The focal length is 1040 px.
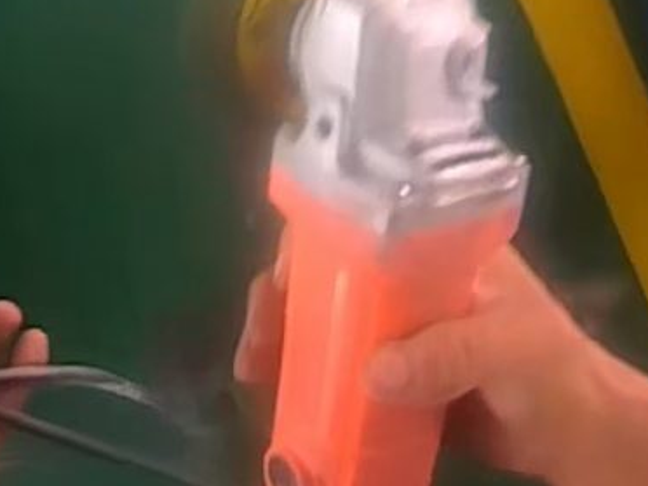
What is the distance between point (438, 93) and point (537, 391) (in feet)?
0.356

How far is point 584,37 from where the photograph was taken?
1598 mm

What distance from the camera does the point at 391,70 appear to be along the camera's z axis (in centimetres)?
31.3

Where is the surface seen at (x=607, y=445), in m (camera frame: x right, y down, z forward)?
(0.105, 0.075, 0.383)

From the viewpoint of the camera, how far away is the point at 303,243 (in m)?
0.347

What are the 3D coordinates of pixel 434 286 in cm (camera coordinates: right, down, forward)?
(3.5, 1.4, 33.0)

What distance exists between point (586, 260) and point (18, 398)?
131.8 cm

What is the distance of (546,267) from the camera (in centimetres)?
169.6

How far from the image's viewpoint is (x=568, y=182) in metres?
1.657

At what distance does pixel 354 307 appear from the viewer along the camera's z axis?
1.098ft

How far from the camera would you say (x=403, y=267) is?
1.047 ft

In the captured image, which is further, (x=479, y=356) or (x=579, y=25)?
(x=579, y=25)

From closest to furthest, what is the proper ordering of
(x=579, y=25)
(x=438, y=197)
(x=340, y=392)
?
(x=438, y=197) → (x=340, y=392) → (x=579, y=25)

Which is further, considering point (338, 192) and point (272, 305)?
point (272, 305)

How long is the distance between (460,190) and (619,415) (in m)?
0.116

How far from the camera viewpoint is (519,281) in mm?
372

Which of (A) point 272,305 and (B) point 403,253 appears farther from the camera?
(A) point 272,305

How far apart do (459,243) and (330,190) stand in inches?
1.73

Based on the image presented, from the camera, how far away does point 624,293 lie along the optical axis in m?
1.618

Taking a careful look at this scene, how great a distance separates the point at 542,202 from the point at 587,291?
0.166 meters

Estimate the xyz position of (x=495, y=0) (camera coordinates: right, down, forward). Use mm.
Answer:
(285, -401, 1732)

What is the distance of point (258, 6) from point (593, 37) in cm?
134.9

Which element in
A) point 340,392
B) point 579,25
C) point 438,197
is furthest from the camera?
point 579,25
